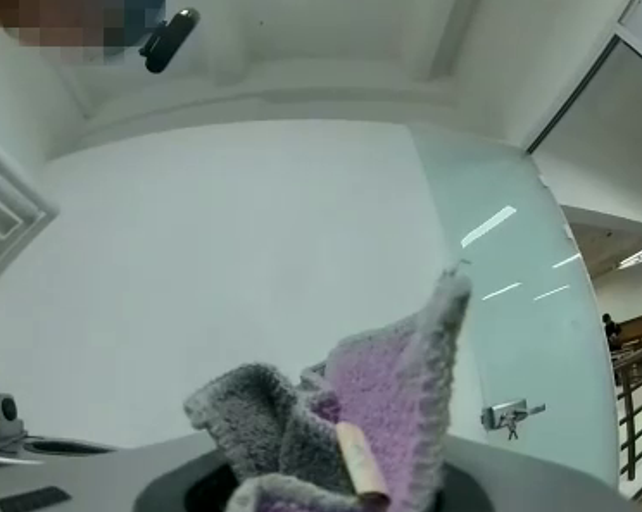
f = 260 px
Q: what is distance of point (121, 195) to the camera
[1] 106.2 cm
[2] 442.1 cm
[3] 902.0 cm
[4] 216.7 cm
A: 1
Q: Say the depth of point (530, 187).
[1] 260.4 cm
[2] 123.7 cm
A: 2
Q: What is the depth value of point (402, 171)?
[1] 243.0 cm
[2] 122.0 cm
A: 2
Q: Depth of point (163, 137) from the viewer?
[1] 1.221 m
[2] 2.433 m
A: 1
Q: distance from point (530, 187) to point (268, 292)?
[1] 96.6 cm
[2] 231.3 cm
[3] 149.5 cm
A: 3
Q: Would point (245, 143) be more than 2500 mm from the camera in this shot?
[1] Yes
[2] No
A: 2
